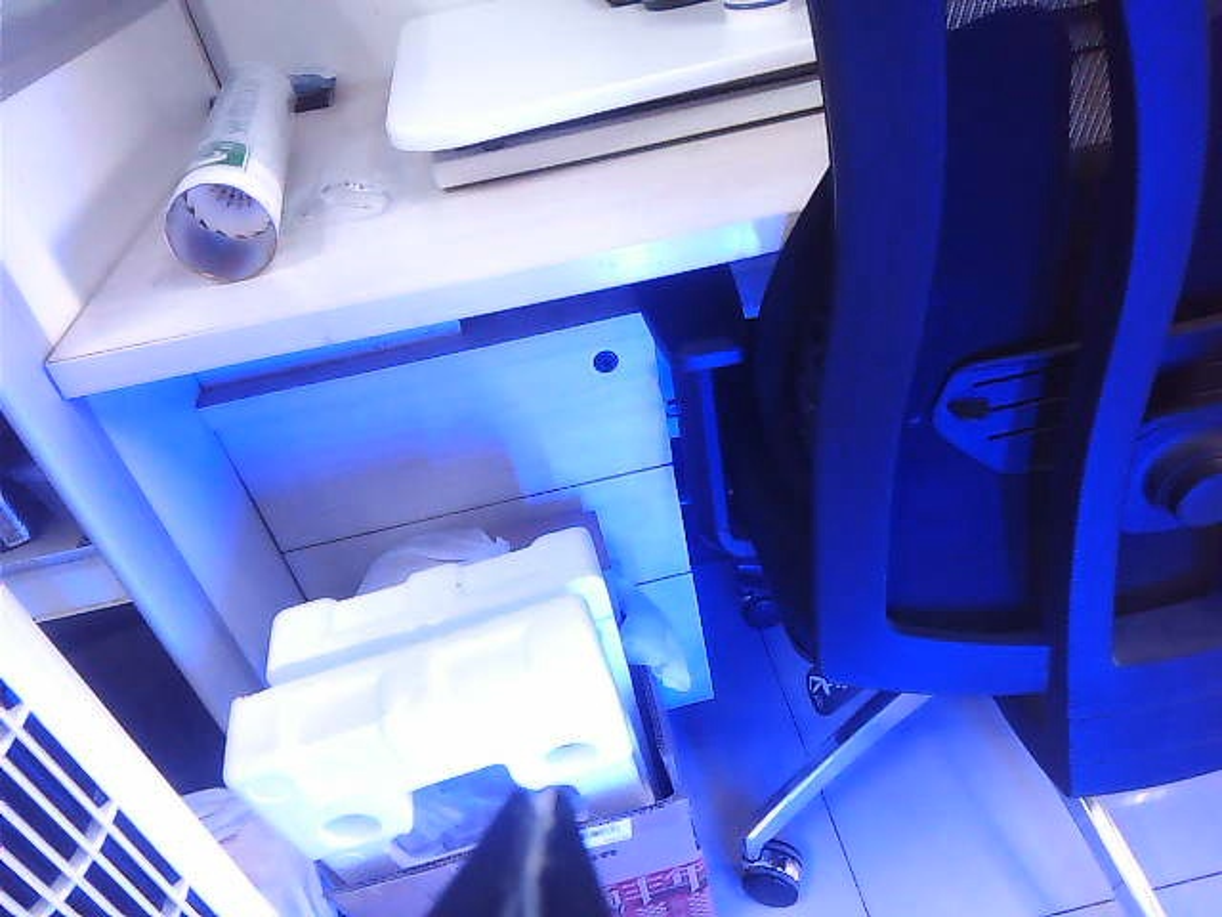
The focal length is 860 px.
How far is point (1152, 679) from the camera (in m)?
0.609
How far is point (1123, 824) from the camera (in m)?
0.953
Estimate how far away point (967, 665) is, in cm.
63.5
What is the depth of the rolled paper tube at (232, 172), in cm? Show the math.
True size: about 6.1 cm
Endpoints: (190, 166), (284, 181)
Size in the image = sqrt((284 - 190)^2 + (181 - 166)^2) = 95 px
Depth = focal length * true size / size in the image = 860 * 6.1 / 95 = 55.2 cm
